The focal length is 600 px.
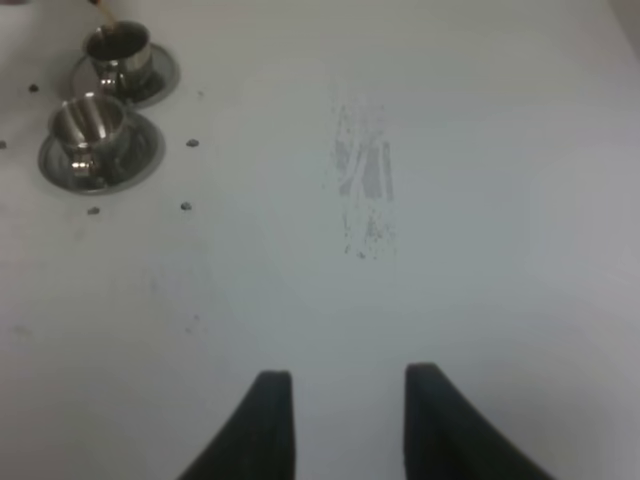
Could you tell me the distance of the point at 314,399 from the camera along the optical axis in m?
0.355

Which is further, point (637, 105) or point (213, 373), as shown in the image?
point (637, 105)

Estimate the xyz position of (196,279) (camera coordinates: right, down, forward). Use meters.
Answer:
(-0.082, 0.024, 0.408)

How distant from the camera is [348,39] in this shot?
56.5cm

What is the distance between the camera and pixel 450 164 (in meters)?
0.465

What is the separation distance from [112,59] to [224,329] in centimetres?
27.2

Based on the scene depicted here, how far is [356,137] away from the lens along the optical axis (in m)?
0.486

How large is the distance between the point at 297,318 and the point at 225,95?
0.760 feet

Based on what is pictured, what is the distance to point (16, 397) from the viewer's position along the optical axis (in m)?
0.361

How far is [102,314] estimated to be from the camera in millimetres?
394

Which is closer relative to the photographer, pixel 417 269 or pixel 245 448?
pixel 245 448

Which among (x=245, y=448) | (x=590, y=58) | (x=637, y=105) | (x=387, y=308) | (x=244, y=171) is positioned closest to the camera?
(x=245, y=448)

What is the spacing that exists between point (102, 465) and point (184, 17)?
1.412 feet

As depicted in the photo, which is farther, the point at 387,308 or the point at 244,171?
the point at 244,171

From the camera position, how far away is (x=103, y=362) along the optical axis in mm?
373

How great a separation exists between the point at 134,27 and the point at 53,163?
0.144 meters

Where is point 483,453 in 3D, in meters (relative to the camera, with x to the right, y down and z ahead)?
(0.023, 0.029, 0.083)

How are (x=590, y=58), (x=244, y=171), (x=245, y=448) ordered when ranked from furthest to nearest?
(x=590, y=58)
(x=244, y=171)
(x=245, y=448)

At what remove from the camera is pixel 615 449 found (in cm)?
33.4

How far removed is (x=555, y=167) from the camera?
46.1 centimetres

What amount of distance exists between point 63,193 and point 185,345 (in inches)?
6.65

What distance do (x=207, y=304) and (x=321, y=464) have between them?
12.7 centimetres

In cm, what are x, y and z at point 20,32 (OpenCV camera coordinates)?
(-28.7, -20.4, 58.7)
